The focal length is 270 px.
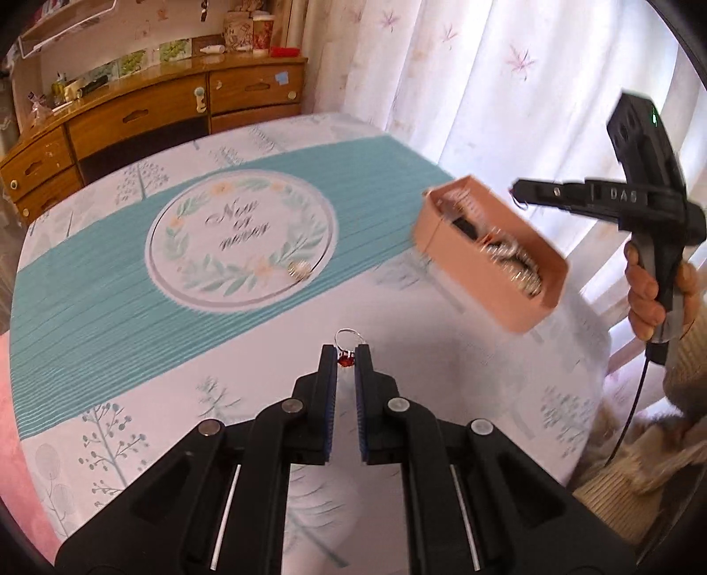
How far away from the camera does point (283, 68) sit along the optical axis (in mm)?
705

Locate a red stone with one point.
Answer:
(346,361)

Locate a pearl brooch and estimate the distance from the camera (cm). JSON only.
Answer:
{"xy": [299, 270], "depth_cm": 23.7}

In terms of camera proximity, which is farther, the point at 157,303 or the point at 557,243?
the point at 557,243

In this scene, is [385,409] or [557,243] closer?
[385,409]

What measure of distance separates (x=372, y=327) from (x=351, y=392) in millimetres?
56

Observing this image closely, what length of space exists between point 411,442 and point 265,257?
0.687 ft

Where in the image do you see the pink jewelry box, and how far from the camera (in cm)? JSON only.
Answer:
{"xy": [486, 261], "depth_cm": 21.9}

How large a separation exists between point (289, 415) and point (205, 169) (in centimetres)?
35.3

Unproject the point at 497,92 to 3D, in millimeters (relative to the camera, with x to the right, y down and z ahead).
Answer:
(268, -329, 341)

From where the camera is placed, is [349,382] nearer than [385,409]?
No

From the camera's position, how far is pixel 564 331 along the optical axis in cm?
24.6

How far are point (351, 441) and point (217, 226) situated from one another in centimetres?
23.2

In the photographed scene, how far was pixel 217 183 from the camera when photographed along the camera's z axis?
0.30 meters

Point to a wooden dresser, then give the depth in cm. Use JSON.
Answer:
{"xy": [146, 115], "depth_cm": 55.7}

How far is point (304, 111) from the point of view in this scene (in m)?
0.87

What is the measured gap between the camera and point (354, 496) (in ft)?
0.44

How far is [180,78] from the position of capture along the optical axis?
53.8 cm

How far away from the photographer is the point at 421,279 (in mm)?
253

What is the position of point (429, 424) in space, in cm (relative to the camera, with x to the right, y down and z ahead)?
(2.4, 4.3, 6.9)

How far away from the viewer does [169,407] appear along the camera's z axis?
0.476 ft
